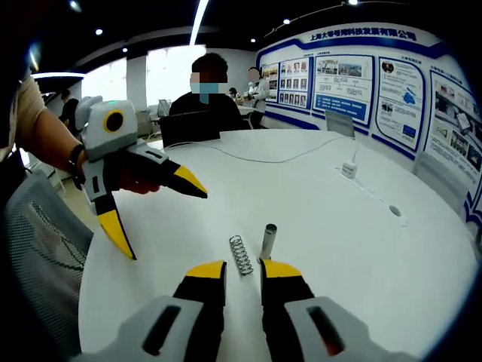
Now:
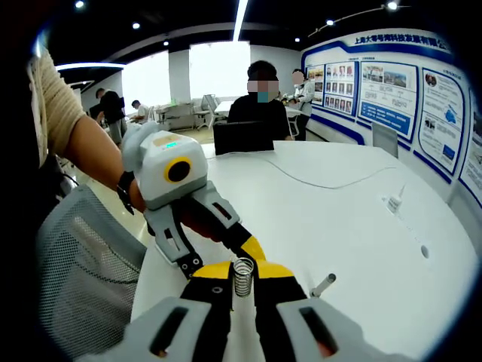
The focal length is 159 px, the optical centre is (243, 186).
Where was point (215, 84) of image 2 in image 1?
[170, 89]
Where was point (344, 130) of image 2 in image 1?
[299, 123]
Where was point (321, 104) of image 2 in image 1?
[276, 101]
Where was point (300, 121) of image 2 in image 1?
[254, 118]
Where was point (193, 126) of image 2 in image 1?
[150, 133]
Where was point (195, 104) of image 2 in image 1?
[151, 111]
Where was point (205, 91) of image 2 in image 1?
[160, 97]
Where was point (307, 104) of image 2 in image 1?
[261, 101]
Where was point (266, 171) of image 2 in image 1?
[210, 155]
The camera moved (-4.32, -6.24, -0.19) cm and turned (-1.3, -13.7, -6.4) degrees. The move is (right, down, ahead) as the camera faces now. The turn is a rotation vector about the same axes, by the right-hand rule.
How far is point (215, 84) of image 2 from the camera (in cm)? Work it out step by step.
Same point in image 1: (170, 89)
Lens distortion: too large to triangulate
Depth by eye ~ 374.4 cm
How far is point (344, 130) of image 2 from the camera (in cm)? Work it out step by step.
Same point in image 1: (299, 123)
Lens distortion: too large to triangulate
Depth by eye ~ 250.1 cm
